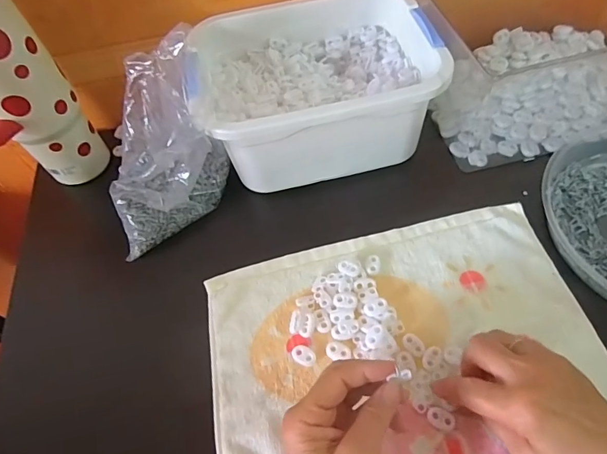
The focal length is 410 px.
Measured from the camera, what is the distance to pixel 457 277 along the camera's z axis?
39.3 cm

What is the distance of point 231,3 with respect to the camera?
1.556 feet

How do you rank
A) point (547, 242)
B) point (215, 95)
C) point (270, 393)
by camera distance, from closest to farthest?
point (270, 393)
point (547, 242)
point (215, 95)

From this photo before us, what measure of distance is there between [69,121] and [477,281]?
45.7 centimetres

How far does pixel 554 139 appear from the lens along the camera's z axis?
0.470 meters

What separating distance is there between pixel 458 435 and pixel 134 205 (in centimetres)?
37.7

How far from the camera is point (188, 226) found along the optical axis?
0.468 m

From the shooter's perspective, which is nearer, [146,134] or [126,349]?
[146,134]

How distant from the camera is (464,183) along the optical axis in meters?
0.486

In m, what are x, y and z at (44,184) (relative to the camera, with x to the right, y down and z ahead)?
(-0.311, -0.051, 0.519)

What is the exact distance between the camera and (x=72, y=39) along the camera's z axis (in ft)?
1.636

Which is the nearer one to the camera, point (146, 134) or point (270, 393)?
point (270, 393)

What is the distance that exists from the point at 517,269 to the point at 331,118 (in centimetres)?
22.9

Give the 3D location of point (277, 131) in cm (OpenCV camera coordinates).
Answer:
(-2.4, -8.9, 39.2)

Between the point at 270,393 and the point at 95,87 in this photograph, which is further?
the point at 95,87

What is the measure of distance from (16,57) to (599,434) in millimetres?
549

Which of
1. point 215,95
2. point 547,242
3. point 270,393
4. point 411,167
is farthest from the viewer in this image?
point 411,167

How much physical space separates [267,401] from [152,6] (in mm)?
438

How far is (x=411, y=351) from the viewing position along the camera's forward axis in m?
0.355

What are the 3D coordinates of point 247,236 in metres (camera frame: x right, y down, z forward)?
(-0.069, 0.012, 0.521)

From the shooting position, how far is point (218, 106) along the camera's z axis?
434mm

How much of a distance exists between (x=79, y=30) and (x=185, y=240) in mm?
267

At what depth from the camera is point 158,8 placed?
1.582 feet
